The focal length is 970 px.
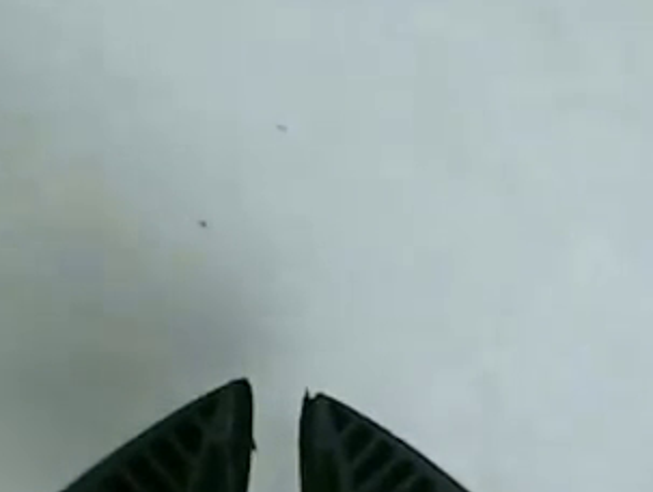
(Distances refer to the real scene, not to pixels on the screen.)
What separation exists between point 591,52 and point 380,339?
4.9 centimetres

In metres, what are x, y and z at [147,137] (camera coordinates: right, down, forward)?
(-0.024, -0.015, 0.134)

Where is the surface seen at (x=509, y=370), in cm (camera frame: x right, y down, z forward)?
(2.8, 1.9, 14.5)

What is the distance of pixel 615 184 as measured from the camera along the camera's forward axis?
0.14 m

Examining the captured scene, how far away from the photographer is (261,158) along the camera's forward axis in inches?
5.34

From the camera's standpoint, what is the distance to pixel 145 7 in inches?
5.12

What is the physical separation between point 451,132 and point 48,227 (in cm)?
5.8

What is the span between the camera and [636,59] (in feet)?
0.44

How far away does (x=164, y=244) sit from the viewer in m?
0.14

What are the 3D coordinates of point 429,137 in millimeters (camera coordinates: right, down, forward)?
(14, -15, 136)

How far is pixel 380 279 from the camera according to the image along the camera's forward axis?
141mm

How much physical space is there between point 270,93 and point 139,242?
1.11 inches

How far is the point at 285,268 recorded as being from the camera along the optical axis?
0.459 ft

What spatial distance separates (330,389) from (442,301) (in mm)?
21

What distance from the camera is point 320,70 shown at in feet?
0.43

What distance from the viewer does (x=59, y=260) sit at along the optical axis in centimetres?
13.9

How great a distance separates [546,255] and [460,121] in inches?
0.92
